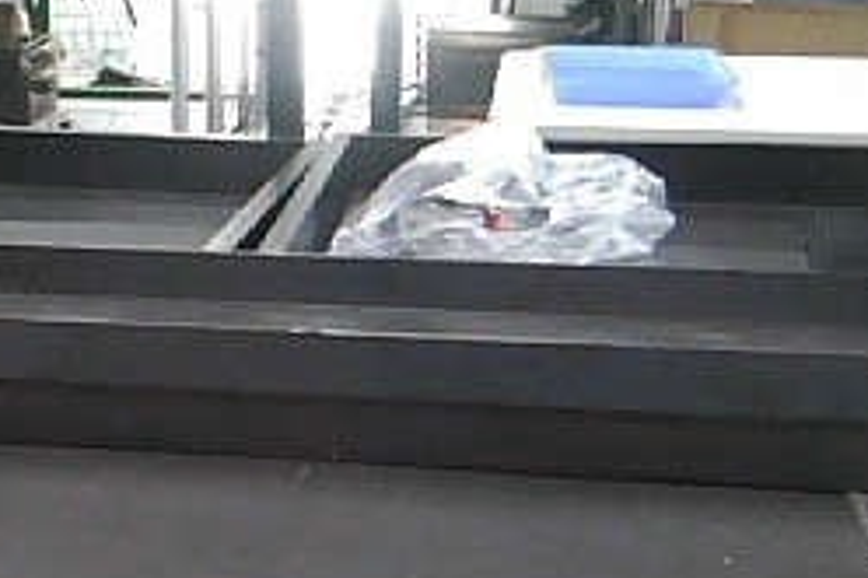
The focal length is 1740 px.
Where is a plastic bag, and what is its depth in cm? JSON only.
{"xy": [484, 197], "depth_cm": 163.5}
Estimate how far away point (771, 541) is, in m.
0.868
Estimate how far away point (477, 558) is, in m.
0.852
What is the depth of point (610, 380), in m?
0.925
